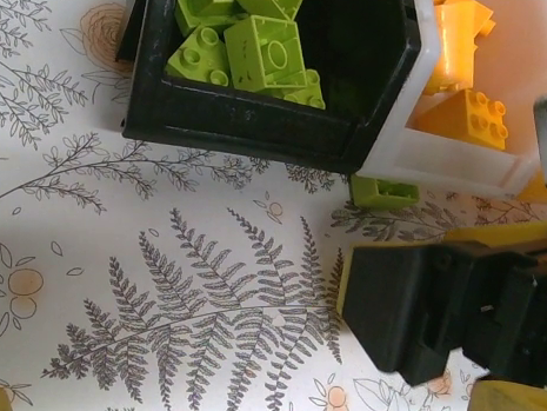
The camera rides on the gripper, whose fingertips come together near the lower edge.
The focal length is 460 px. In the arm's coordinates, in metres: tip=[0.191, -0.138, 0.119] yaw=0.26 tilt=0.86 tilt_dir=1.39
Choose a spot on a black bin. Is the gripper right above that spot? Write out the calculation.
Black bin: at (357, 19)
Where the gripper would land: (122, 393)
Offset right in the picture: about 0.095 m
Offset up in the picture: about 0.178 m
Picture right, in the arm's axes = (cos(yaw), sin(yaw)) = (cos(0.26), sin(0.26)) = (0.966, 0.257)
Picture up, in the arm's axes = (-sin(yaw), cos(yaw)) = (-0.257, 0.966)
Move = offset right * picture right + offset up * picture up = 0.095 * (0.966, 0.257) + 0.178 * (-0.257, 0.966) = (0.046, 0.196) m
New position = tip + move = (0.191, -0.138) + (0.046, 0.196) = (0.237, 0.058) m
Distance to move = sqrt(0.046^2 + 0.196^2) = 0.201 m
Lined up (within 0.02 m)? 0.201 >= 0.02, so no
